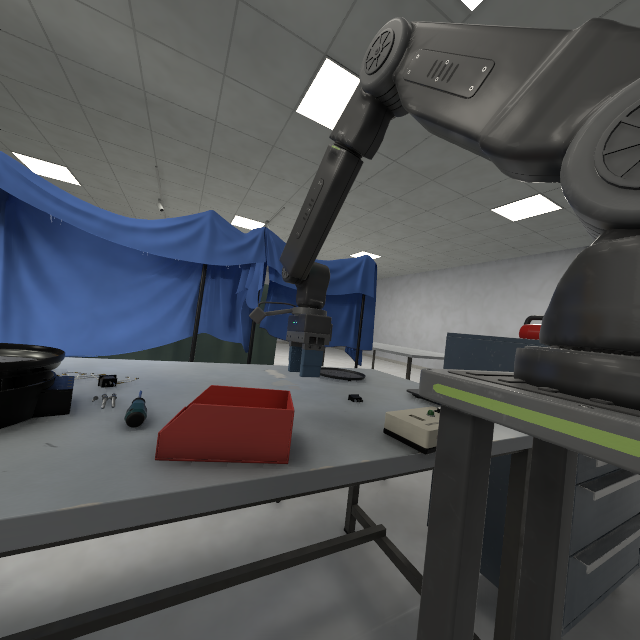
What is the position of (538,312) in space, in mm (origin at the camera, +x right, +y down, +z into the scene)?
(4503, -155, 5572)

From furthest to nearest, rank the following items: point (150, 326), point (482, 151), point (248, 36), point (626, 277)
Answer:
point (248, 36)
point (150, 326)
point (482, 151)
point (626, 277)

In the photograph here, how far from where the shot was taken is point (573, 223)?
421.7 cm

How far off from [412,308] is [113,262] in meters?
8.34

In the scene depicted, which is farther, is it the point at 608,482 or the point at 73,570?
the point at 73,570

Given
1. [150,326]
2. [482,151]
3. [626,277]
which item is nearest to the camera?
[626,277]

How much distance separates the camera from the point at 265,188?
423.5cm

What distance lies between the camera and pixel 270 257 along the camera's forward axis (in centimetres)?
147.1

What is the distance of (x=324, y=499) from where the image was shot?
1470 mm

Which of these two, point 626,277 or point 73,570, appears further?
point 73,570

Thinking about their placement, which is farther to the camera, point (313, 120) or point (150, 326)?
point (313, 120)

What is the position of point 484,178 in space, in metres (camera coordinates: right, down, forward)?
(2.032, -1.748, 3.340)

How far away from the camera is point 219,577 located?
0.79 meters

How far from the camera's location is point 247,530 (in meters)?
1.19

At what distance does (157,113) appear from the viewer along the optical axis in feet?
9.42

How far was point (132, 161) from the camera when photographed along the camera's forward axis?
389.1cm

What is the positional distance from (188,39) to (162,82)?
60.9cm

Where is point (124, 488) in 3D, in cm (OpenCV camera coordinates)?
(-19.3, 16.7, 26.7)

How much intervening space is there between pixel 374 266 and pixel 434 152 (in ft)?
6.70

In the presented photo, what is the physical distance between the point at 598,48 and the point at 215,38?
283.6 cm

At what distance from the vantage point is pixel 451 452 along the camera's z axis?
0.605 feet

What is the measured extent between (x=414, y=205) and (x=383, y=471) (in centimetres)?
454.1

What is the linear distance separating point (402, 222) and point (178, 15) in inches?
154.76
